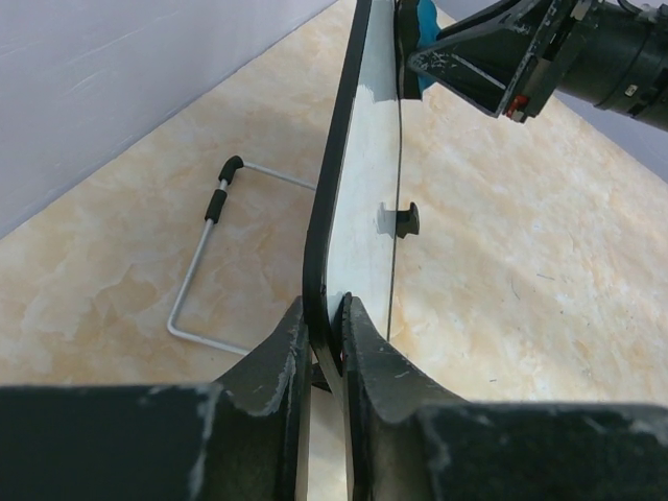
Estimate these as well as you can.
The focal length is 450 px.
> Tell me the distance from the camera to the point at (661, 285).
1) 544 mm
2) 954 mm
1
> Checking: how far is the point at (153, 245) from my camera right now?
1) 79 mm
2) 306 mm
3) 155 mm
2
> Depth estimate for the point at (224, 53), please.
1) 391 mm
2) 757 mm
1
> What depth does the camera see the point at (631, 312) at?
1) 929 mm
2) 493 mm
2
> Find out if the point at (217, 427) is farther than 80 mm from the camera
1) No
2) Yes
1
